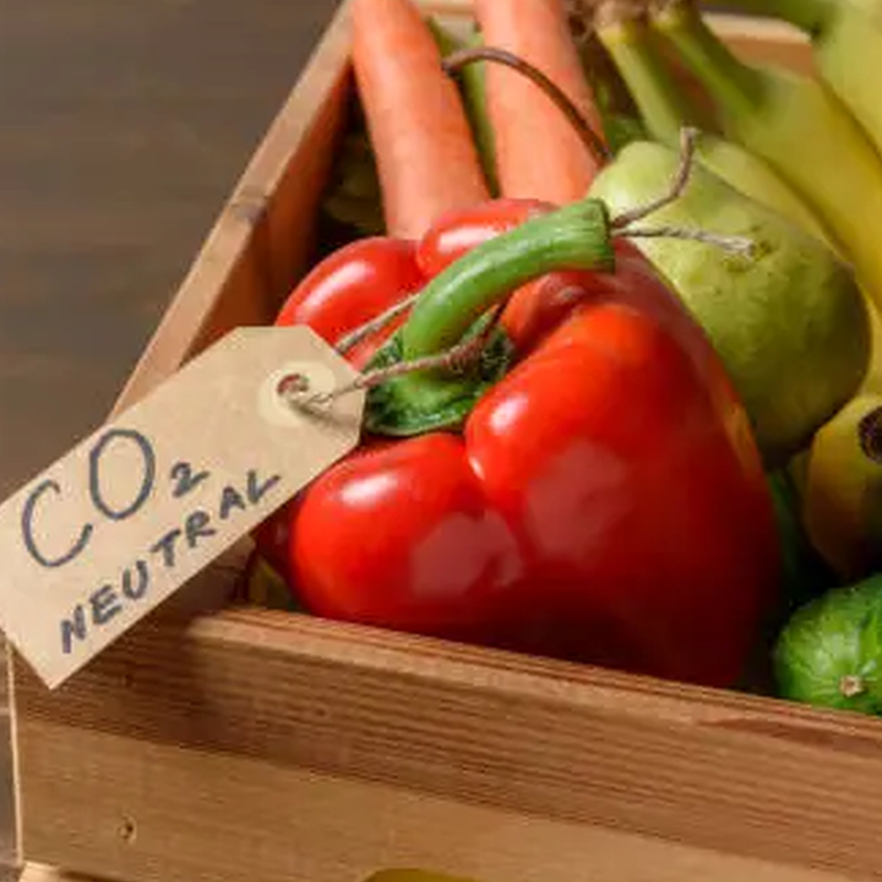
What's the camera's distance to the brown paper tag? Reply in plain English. From the lens, the brown paper tag is about 56.8 cm away.
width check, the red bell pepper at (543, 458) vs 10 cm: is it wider no
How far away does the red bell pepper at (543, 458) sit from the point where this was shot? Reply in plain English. Relative to the camera, the red bell pepper at (543, 458) sits at a depth of 55.6 cm.
